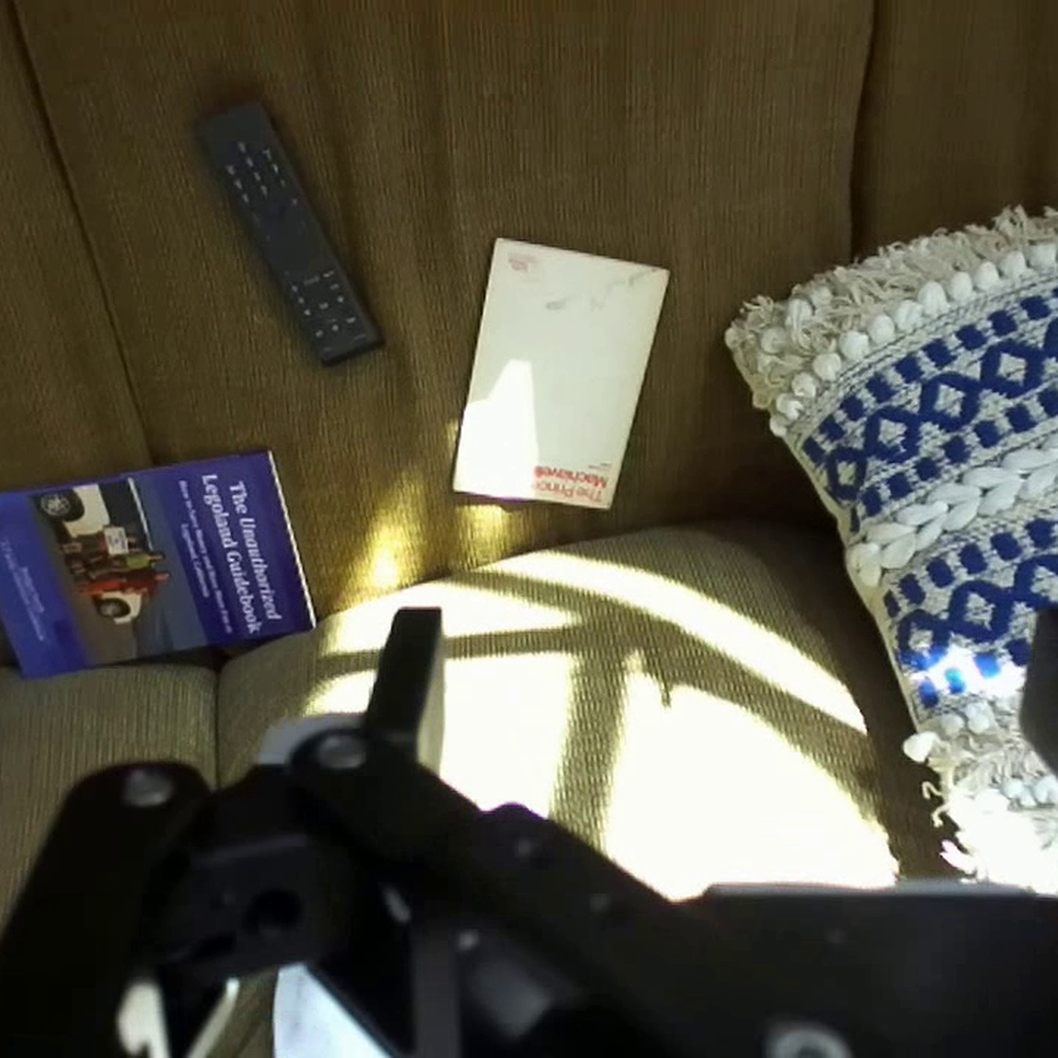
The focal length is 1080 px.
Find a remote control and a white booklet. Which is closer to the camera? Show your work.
Remote control: pixel (241, 144), depth ≈ 68.1 cm
White booklet: pixel (573, 303), depth ≈ 76.2 cm
Comparison: 68.1 < 76.2
Answer: remote control
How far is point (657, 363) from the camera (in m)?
0.79
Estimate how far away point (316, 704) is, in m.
0.78
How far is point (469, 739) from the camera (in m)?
0.71
